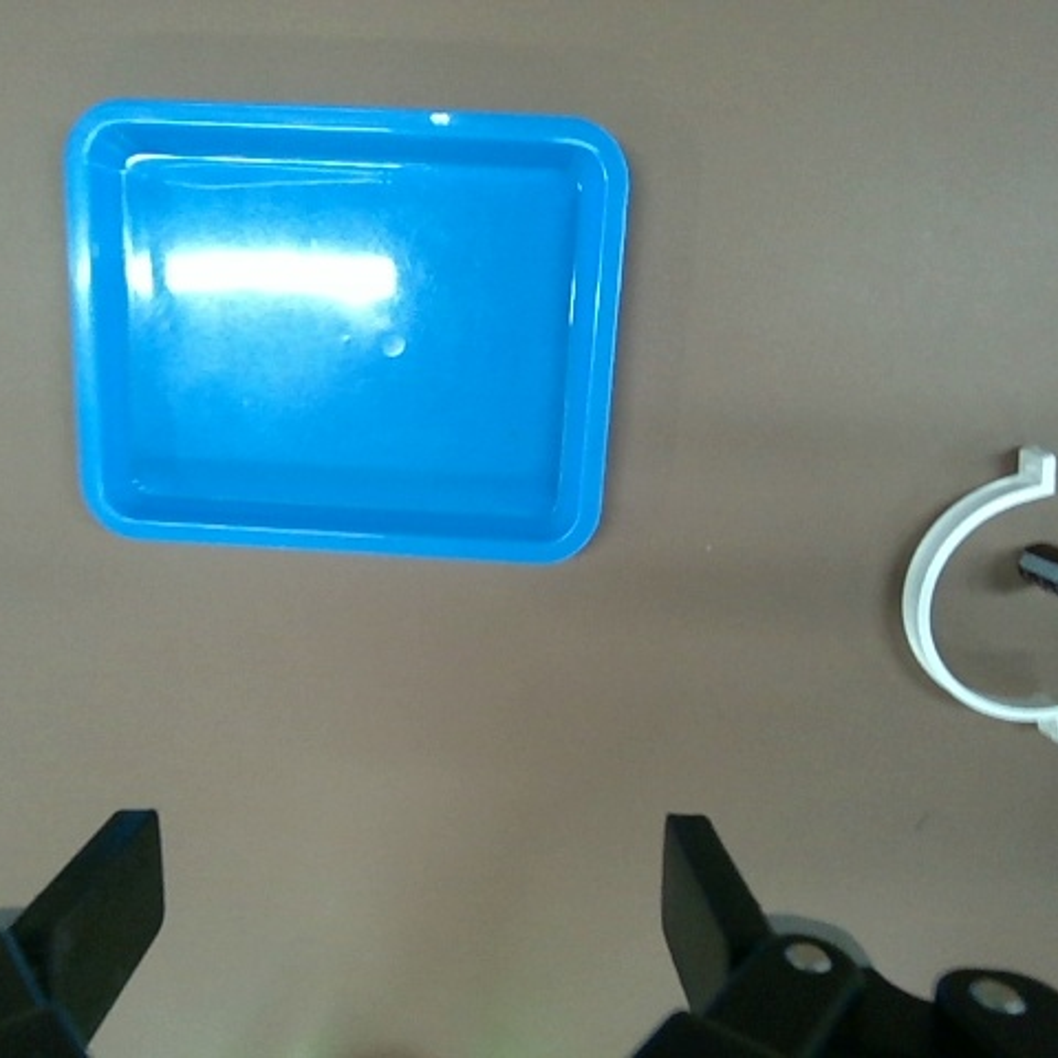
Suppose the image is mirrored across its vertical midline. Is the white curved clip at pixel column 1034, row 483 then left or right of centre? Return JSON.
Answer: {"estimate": "left"}
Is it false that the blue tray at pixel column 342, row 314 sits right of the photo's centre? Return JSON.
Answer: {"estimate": "yes"}
